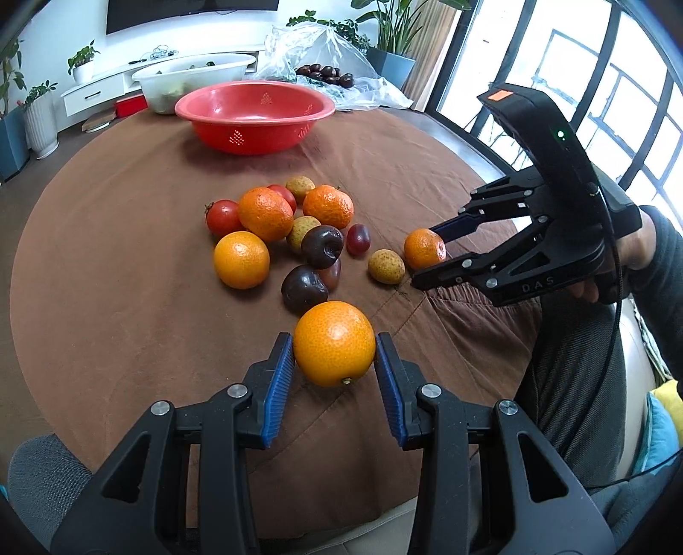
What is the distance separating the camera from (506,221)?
0.312m

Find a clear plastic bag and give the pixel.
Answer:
[325, 73]

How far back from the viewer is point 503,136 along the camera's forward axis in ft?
5.947

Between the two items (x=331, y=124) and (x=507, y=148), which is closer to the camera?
(x=331, y=124)

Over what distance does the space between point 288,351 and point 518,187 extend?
200 mm

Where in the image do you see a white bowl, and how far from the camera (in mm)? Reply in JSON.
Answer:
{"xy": [192, 79], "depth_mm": 274}

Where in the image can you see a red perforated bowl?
(255, 115)

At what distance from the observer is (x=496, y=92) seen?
3.68 inches

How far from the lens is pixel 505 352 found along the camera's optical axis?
179mm

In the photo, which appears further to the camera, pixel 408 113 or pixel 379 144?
pixel 408 113

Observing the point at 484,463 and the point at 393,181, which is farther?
the point at 393,181

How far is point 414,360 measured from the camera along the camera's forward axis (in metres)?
0.163

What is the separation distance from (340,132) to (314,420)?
37.6 centimetres

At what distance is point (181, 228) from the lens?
0.189 meters

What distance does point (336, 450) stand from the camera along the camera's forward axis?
120 mm

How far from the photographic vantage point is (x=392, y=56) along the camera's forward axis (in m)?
1.552

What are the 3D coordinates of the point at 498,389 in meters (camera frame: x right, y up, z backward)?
(0.126, -0.088, -0.158)

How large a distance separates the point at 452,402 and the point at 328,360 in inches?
2.10

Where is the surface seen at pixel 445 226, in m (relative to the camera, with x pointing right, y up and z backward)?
(0.094, 0.040, -0.206)

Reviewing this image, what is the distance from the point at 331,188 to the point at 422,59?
2.653m
